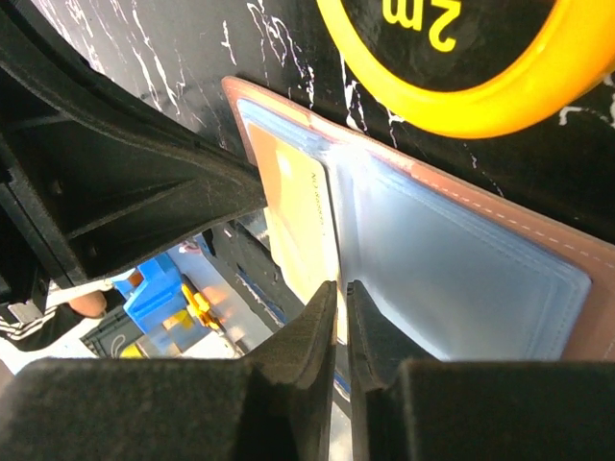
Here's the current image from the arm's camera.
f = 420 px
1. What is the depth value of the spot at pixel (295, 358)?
78 millimeters
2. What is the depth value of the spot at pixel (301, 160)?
138 millimeters
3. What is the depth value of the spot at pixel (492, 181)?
90 millimeters
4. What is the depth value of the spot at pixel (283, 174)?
154 millimeters
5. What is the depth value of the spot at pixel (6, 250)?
138 millimeters
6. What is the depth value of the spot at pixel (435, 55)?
60 millimeters
